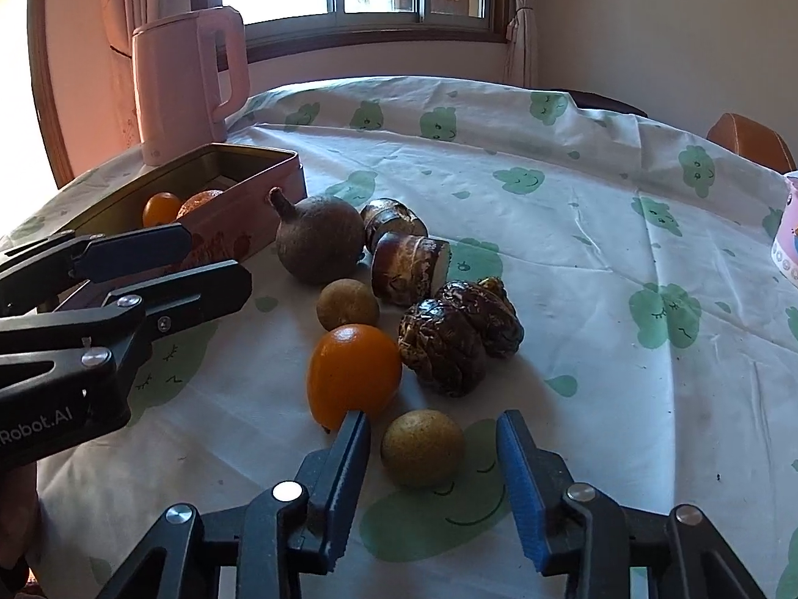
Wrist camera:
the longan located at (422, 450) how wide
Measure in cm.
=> 2.6 centimetres
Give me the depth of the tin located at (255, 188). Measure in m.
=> 0.202 metres
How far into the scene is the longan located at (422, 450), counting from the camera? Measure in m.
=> 0.103 metres
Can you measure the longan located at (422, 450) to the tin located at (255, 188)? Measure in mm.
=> 187 millimetres
